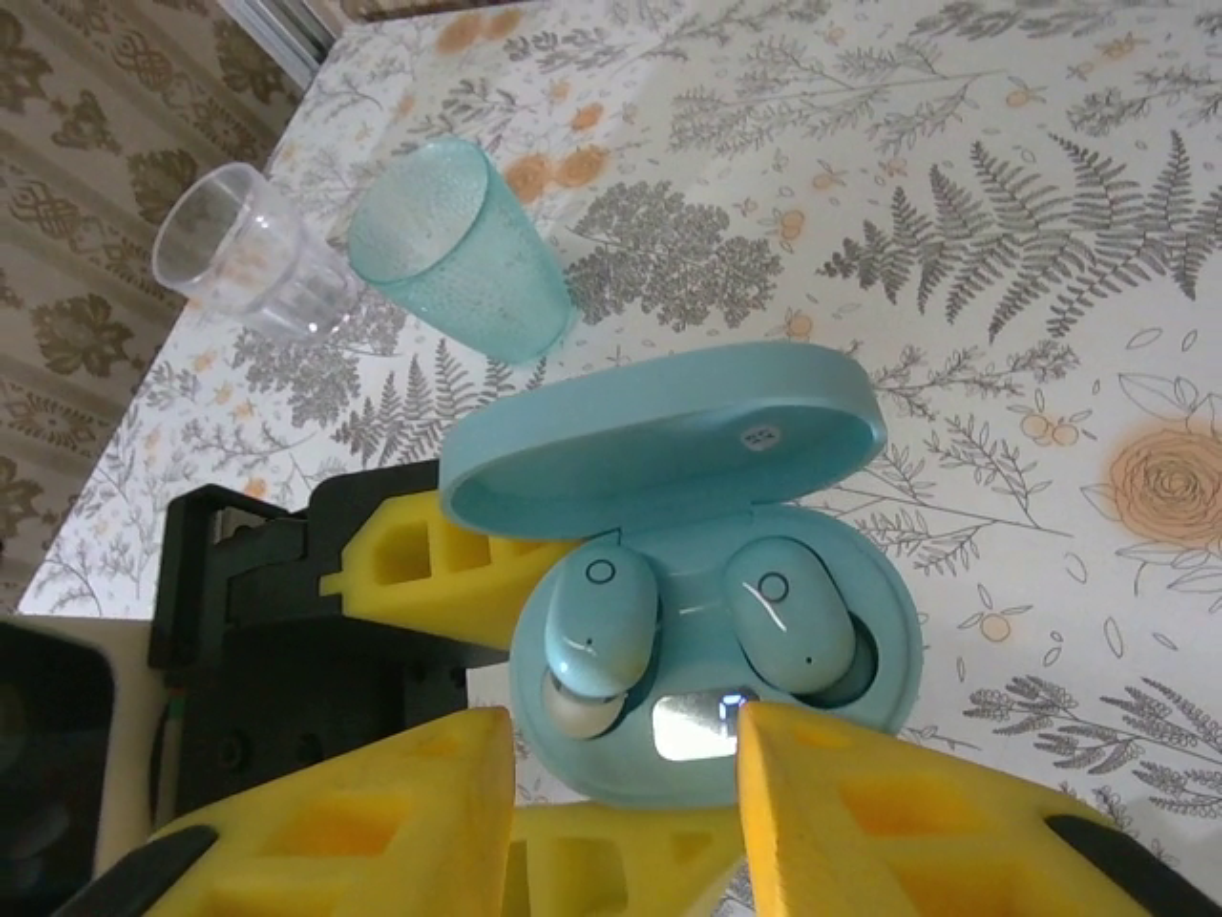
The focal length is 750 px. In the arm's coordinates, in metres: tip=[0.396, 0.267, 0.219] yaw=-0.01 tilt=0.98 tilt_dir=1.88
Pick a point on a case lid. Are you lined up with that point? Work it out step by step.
Case lid: pixel (715, 430)
Where the gripper would land, going straight down: (655, 749)
Error right in the picture ≈ 0.019 m
Error up in the picture ≈ 0.034 m
Picture right, in the arm's axes = (cos(yaw), sin(yaw)) = (cos(-0.01), sin(-0.01)) = (1.000, -0.010)
Picture up, in the arm's axes = (-sin(yaw), cos(yaw)) = (0.010, 1.000)
Move = error right × picture right + error up × picture up = 0.019 × (1.000, -0.010) + 0.034 × (0.010, 1.000) = (0.019, 0.034) m
Target = tip + move = (0.396, 0.267) + (0.019, 0.034) = (0.415, 0.301) m
Length of the move = √(0.019² + 0.034²) = 0.039 m
Lined up (within 0.02 m)? 0.039 ≥ 0.02, so no
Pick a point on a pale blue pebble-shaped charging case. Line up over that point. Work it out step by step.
Pale blue pebble-shaped charging case: pixel (669, 459)
Where the gripper would land, going straight down: (655, 749)
Error right in the picture ≈ 0.011 m
Error up in the picture ≈ 0.035 m
Picture right, in the arm's axes = (cos(yaw), sin(yaw)) = (cos(-0.01), sin(-0.01)) = (1.000, -0.010)
Picture up, in the arm's axes = (-sin(yaw), cos(yaw)) = (0.010, 1.000)
Move = error right × picture right + error up × picture up = 0.011 × (1.000, -0.010) + 0.035 × (0.010, 1.000) = (0.011, 0.035) m
Target = tip + move = (0.396, 0.267) + (0.011, 0.035) = (0.407, 0.302) m
Length of the move = √(0.011² + 0.035²) = 0.037 m
Lined up before the move (within 0.02 m)? 0.037 ≥ 0.02, so no
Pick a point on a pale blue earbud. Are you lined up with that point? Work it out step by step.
Pale blue earbud: pixel (600, 625)
Where the gripper would land, going straight down: (655, 749)
Error right in the picture ≈ -0.003 m
Error up in the picture ≈ 0.016 m
Picture right, in the arm's axes = (cos(yaw), sin(yaw)) = (cos(-0.01), sin(-0.01)) = (1.000, -0.010)
Picture up, in the arm's axes = (-sin(yaw), cos(yaw)) = (0.010, 1.000)
Move = error right × picture right + error up × picture up = -0.003 × (1.000, -0.010) + 0.016 × (0.010, 1.000) = (-0.003, 0.016) m
Target = tip + move = (0.396, 0.267) + (-0.003, 0.016) = (0.393, 0.283) m
Length of the move = √((-0.003)² + 0.016²) = 0.016 m
Lined up (within 0.02 m)? 0.016 < 0.02, so yes
